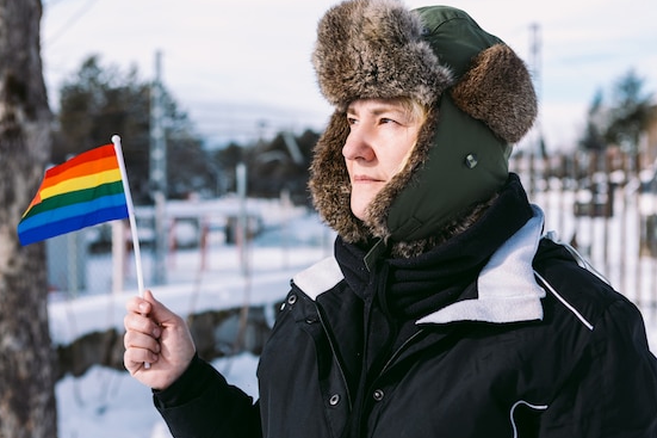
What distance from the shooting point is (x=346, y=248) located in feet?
5.37

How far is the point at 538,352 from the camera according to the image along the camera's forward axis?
4.26 ft

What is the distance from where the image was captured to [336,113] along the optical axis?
1.80m

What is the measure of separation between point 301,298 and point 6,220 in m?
2.46

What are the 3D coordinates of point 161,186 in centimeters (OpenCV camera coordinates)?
(-268, -52, 1165)

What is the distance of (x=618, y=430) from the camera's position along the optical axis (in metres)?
1.23

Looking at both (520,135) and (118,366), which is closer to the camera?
(520,135)

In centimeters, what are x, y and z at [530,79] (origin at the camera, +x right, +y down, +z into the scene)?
(44, -31, 159)

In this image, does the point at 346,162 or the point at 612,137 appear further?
the point at 612,137

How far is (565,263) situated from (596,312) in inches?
6.6

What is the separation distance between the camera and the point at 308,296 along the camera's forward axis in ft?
5.53

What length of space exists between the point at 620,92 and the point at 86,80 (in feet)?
164

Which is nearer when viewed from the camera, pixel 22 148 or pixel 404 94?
pixel 404 94

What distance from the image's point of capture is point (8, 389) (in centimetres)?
365

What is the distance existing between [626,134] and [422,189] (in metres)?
60.2

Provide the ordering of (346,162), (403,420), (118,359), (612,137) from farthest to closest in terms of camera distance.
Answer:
1. (612,137)
2. (118,359)
3. (346,162)
4. (403,420)

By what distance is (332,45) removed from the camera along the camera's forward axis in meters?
1.62

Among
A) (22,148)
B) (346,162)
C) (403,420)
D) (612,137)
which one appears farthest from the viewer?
(612,137)

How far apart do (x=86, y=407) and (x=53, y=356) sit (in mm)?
1730

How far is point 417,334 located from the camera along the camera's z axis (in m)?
1.42

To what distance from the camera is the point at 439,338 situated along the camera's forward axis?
1.40 meters

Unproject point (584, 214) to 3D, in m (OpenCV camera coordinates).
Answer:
(4.40, -0.08, 12.49)

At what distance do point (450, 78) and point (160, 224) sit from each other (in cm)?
914
